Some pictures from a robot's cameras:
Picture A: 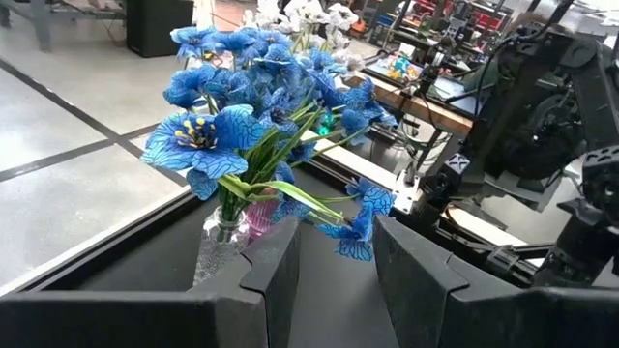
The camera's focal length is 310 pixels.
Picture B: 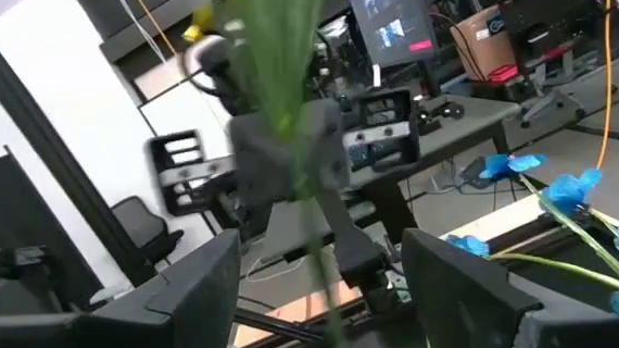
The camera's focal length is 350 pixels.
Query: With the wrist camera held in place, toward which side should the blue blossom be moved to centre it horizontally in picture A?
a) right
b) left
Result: a
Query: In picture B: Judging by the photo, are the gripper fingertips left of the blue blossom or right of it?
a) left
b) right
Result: a
